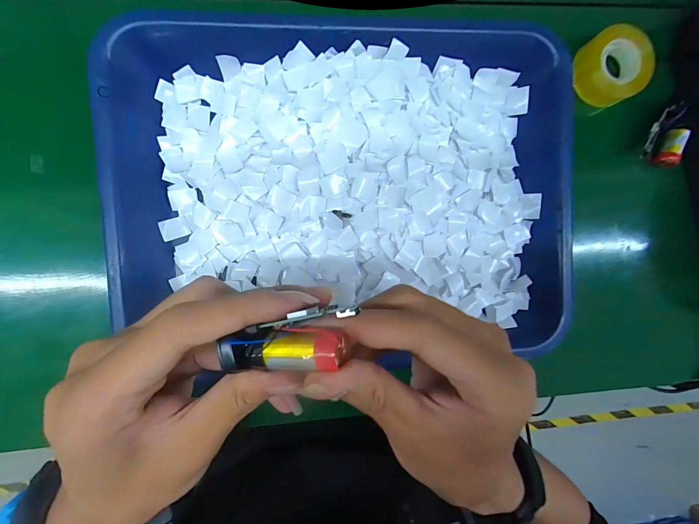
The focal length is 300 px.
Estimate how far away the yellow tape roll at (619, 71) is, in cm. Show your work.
Endpoints: (612, 24), (612, 105)
Physical size ≈ 6.7 cm
Size in the image = 105 − 24 = 81 px
Distance = focal length × physical size ÷ size in the image = 300 × 6.7 ÷ 81 = 24.8 cm
